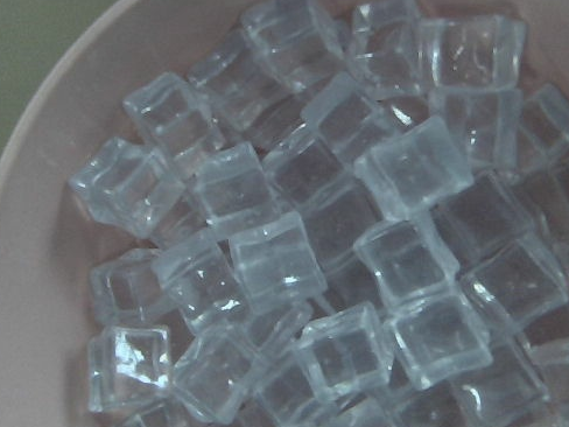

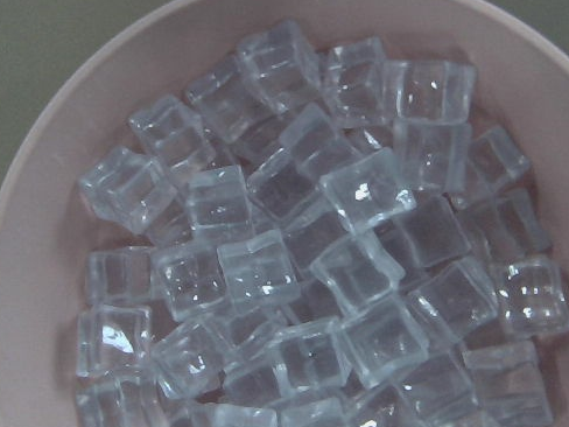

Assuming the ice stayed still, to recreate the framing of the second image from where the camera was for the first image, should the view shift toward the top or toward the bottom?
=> toward the bottom
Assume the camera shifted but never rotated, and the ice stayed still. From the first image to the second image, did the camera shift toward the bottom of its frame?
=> yes
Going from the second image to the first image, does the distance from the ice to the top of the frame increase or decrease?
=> increase
